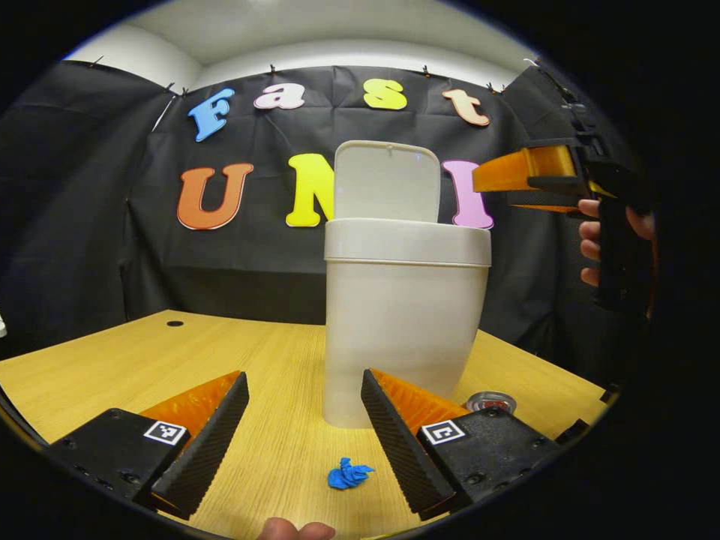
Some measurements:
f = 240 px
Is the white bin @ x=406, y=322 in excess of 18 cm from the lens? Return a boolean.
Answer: True
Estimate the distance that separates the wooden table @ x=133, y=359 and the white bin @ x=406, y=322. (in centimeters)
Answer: 52.0 cm
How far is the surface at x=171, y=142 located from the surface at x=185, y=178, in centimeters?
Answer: 27.6 cm
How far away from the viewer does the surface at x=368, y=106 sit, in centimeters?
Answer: 80.7 cm
